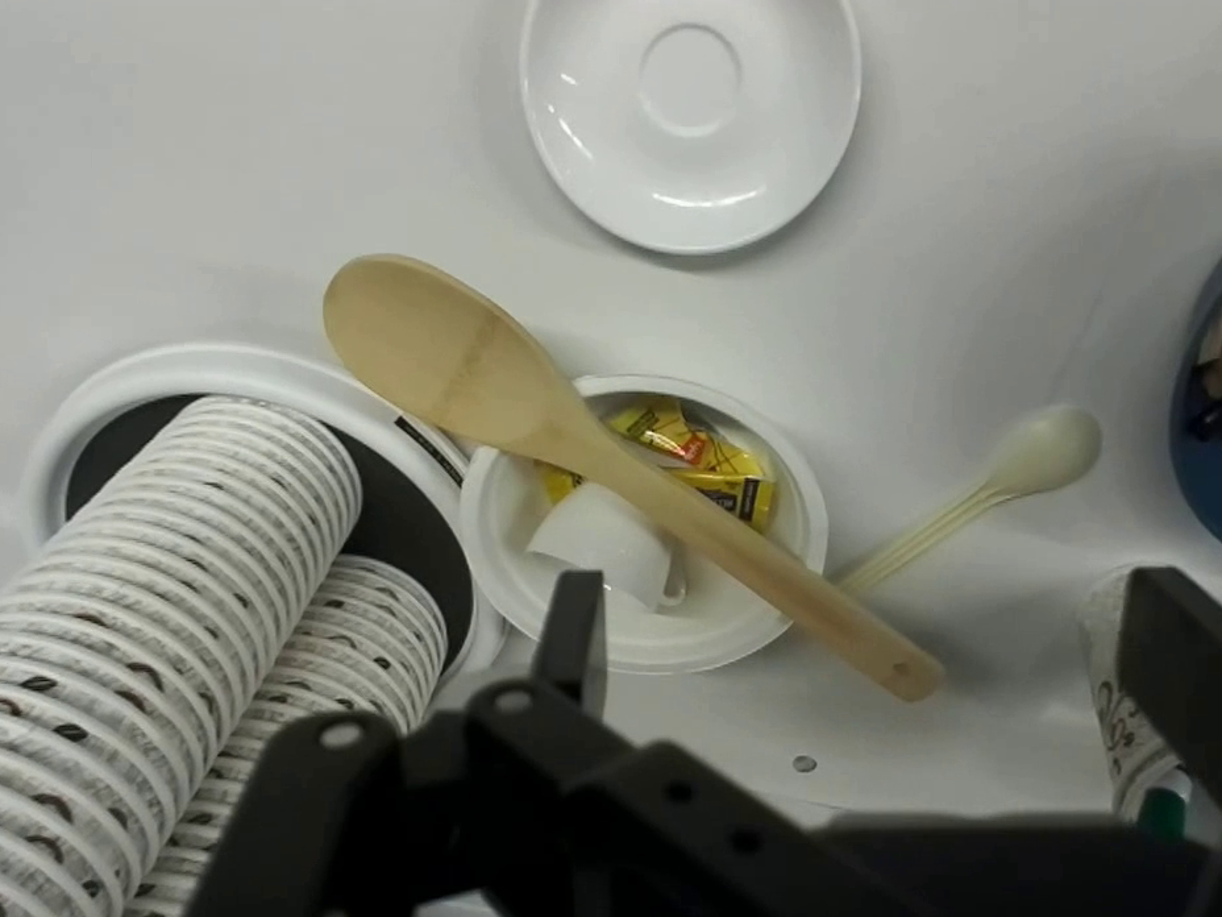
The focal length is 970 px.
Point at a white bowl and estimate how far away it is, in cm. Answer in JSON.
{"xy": [689, 637], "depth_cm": 44.7}
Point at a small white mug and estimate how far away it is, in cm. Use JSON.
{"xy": [595, 535], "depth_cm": 42.8}
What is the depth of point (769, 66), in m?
0.346
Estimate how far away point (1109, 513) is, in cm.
44.3
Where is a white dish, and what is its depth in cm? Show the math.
Location: (689, 94)
Edges: (528, 127), (853, 127)
Span in pixels = 853 - 528 = 325 px
Physical span ~ 11.7 cm
Distance = focal length * physical span / span in pixels = 970 * 11.7 / 325 = 34.9 cm
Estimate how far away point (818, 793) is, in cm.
56.3
